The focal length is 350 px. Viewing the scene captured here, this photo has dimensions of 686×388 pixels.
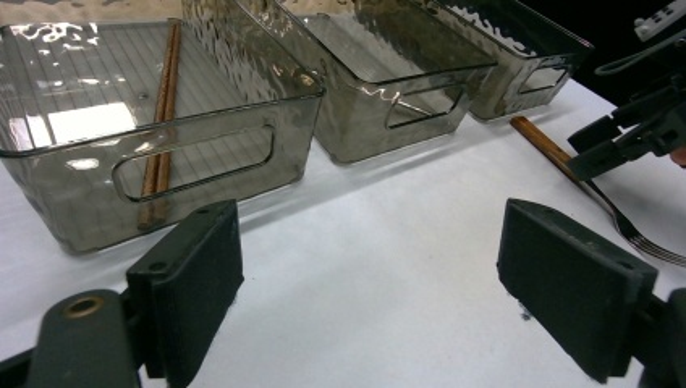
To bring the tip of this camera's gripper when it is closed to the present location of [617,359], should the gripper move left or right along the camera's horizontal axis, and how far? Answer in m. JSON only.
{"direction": "right", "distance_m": 0.043}

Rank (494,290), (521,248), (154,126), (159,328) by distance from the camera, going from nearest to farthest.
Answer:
(159,328)
(521,248)
(154,126)
(494,290)

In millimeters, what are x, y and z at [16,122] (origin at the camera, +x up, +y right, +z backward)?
(49, -219, -234)

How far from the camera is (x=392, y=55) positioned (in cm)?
40.0

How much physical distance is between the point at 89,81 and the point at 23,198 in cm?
12.1

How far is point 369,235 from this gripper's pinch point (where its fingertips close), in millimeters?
131

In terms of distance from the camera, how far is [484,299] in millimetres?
229

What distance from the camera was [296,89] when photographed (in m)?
0.232

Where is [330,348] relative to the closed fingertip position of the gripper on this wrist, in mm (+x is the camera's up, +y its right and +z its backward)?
(-74, -16, -72)

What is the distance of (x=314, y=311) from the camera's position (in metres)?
0.197

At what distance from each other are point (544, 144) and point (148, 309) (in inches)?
15.59

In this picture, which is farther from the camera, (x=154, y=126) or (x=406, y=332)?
(x=406, y=332)

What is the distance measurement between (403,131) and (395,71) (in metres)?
0.141

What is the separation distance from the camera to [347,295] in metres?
0.209

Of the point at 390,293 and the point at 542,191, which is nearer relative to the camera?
the point at 390,293

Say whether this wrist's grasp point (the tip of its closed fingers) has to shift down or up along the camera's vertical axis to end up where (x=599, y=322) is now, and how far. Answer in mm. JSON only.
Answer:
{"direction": "down", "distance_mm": 18}

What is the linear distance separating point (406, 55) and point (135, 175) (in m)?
0.291

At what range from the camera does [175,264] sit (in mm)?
66

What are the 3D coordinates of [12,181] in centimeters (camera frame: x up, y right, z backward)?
(0.7, -19.5, -20.6)

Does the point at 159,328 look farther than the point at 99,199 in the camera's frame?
No

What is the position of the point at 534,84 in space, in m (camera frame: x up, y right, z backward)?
(0.120, 0.210, -0.382)

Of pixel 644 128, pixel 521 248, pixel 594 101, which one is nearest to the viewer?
pixel 521 248

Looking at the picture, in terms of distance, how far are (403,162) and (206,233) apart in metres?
0.243

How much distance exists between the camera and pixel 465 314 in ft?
0.717

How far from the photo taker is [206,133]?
175 millimetres

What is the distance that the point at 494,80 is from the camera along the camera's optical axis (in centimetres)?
35.4

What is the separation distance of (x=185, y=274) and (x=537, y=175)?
352 millimetres
